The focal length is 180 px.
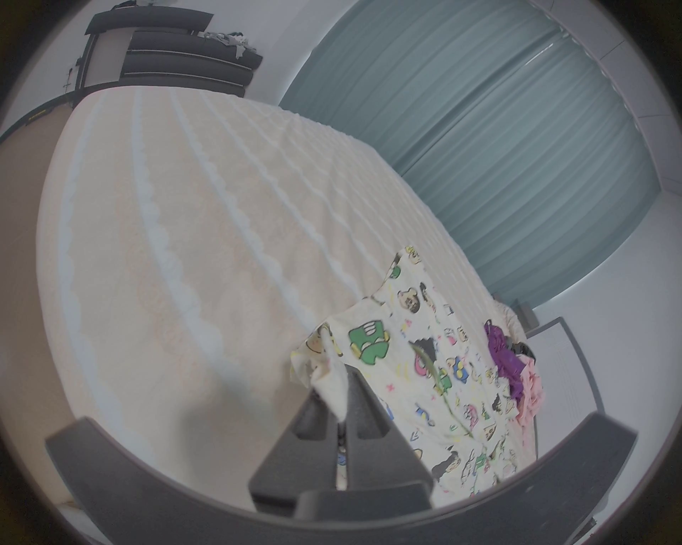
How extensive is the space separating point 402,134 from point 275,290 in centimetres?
162.7

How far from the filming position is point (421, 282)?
338 mm

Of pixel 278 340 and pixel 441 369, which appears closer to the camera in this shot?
pixel 278 340

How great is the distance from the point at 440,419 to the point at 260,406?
0.212 m

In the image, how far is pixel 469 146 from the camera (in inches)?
40.43

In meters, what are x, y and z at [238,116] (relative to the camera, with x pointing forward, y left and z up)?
(0.281, 0.211, 0.324)

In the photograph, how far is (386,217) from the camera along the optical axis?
43.2cm

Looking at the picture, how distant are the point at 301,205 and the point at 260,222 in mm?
79

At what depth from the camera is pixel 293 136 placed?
0.377 meters

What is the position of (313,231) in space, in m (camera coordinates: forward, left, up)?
(0.225, 0.034, 0.051)

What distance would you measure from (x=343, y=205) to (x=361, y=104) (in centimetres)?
159.3

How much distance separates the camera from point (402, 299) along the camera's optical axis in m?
0.257

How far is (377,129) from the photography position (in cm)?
127.2

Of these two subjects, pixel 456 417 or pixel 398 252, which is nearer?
pixel 456 417

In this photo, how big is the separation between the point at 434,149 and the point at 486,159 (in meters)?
0.410

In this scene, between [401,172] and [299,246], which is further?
[401,172]

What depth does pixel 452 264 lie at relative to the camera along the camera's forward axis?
66.1cm

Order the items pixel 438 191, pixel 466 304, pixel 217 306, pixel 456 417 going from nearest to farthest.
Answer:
pixel 217 306 < pixel 456 417 < pixel 466 304 < pixel 438 191

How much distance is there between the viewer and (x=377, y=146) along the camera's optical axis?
133.8 centimetres

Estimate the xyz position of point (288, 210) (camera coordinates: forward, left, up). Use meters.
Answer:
(0.217, 0.064, 0.076)

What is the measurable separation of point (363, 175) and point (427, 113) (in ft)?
3.957

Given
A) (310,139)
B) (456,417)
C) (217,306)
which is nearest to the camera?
(217,306)

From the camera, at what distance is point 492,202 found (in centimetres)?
111.0
